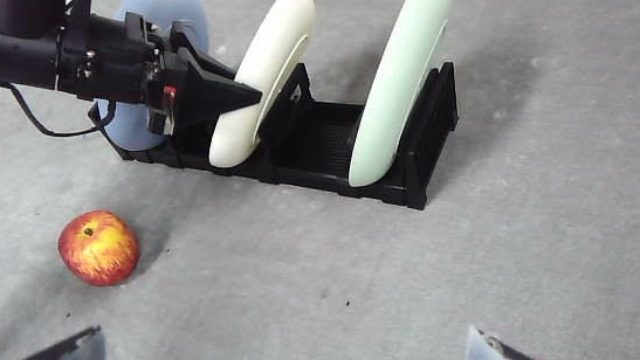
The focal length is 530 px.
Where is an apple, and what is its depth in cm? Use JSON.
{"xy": [97, 247], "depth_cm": 51.4}
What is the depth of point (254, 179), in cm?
58.8
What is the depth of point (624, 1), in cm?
57.3
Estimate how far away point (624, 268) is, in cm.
41.2
